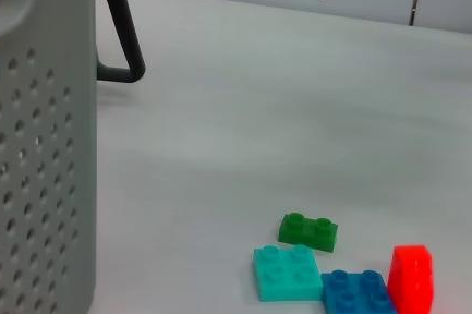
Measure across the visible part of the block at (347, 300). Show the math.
Actual span ~ 3.2 cm
Edge pixels: (323, 300), (390, 300)
Apparent span = 390 - 323 = 67 px
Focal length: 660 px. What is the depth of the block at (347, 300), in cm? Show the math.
Distance = focal length * actual span / apparent span = 660 * 3.2 / 67 = 31.5 cm
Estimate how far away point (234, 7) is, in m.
0.82
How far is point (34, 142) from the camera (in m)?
0.22
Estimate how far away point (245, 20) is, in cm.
77.3
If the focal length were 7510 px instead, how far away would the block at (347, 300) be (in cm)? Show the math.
Distance = focal length * actual span / apparent span = 7510 * 3.2 / 67 = 358.7 cm
